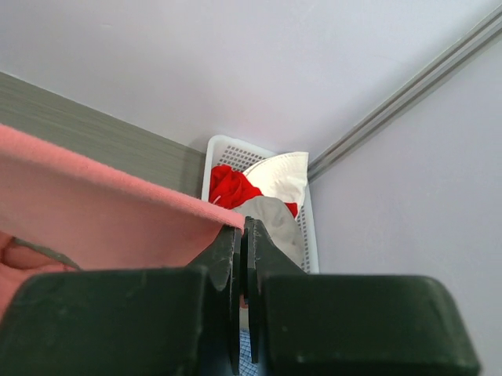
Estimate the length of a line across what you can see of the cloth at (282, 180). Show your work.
Real size ~ 14.1 cm
Edge pixels: (247, 179), (306, 181)
Size in pixels = sqrt((306 - 247)**2 + (181 - 179)**2) = 59 px
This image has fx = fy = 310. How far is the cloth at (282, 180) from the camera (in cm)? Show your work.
Distance = focal length * real size / size in pixels = 310 * 14.1 / 59 = 74.1 cm
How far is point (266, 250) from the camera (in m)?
0.10
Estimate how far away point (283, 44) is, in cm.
52.3
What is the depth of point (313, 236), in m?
0.68
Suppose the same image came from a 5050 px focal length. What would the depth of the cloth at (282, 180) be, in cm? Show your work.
Distance = focal length * real size / size in pixels = 5050 * 14.1 / 59 = 1206.9 cm
